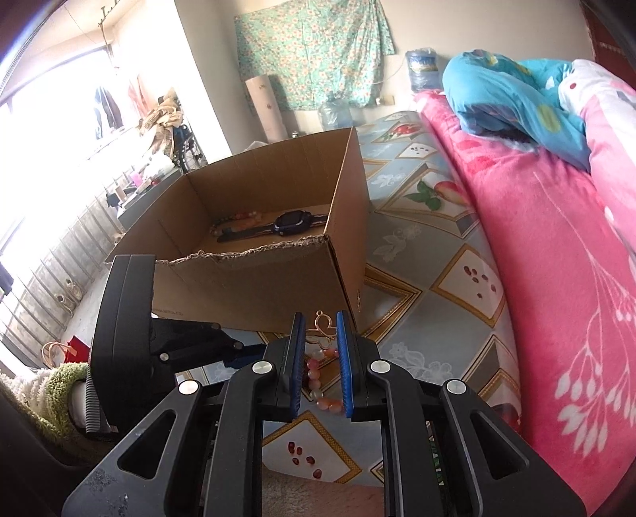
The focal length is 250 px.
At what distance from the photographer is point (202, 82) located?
4.295 feet

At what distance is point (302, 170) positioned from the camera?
33.0 cm

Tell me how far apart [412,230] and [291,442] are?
0.241 meters

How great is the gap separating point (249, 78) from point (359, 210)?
2315 millimetres

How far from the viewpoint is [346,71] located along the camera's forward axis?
1577 mm

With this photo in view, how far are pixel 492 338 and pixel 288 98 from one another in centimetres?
232.4

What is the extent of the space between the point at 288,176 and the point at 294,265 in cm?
23.5

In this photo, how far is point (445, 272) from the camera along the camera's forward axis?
204mm

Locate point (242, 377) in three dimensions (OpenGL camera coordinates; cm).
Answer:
(-2.8, -3.9, -7.2)

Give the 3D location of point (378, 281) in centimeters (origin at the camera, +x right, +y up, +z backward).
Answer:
(5.3, -1.9, -23.7)

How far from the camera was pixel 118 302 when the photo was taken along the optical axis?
0.082 metres

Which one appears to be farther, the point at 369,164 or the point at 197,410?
the point at 369,164

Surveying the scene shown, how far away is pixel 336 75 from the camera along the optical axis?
1.622 meters

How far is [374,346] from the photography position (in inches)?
3.84

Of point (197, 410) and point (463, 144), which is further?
point (463, 144)

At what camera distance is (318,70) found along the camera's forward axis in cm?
160.6

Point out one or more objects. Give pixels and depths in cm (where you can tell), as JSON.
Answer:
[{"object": "pink-and-orange bead bracelet", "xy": [315, 376]}, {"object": "dark blue watch", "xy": [292, 223], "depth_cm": 32.3}, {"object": "patterned mat", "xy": [457, 286], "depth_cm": 18.8}, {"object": "small gold butterfly charm", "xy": [323, 329]}, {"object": "open cardboard box", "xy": [254, 275], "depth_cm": 16.0}]

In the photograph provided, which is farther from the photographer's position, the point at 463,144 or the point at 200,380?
the point at 463,144
